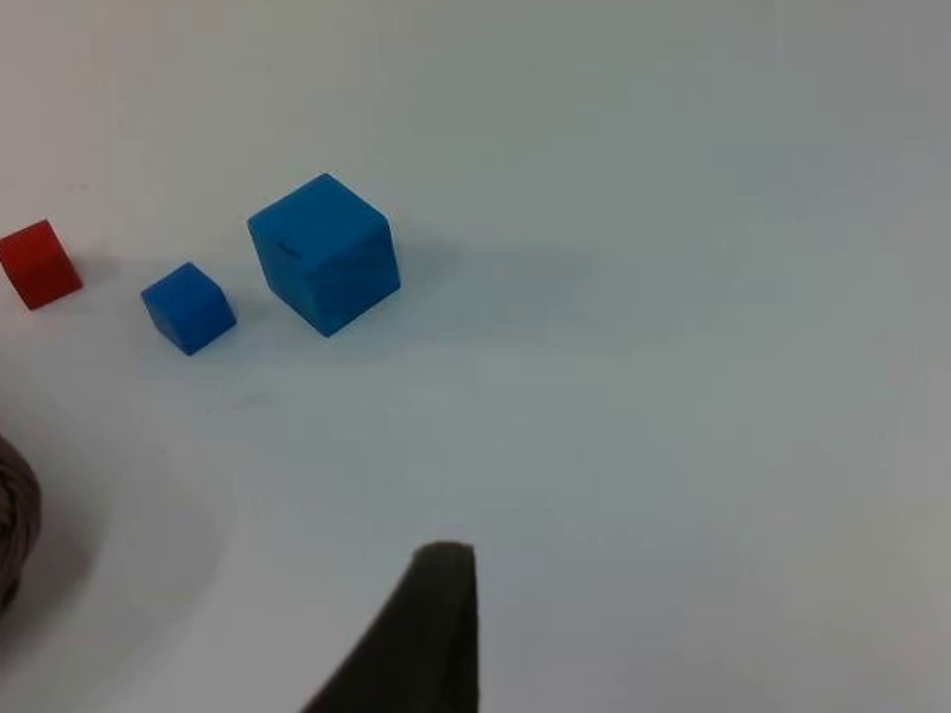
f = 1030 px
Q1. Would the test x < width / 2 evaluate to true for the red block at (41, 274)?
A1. yes

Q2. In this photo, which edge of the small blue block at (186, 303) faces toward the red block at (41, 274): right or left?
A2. left

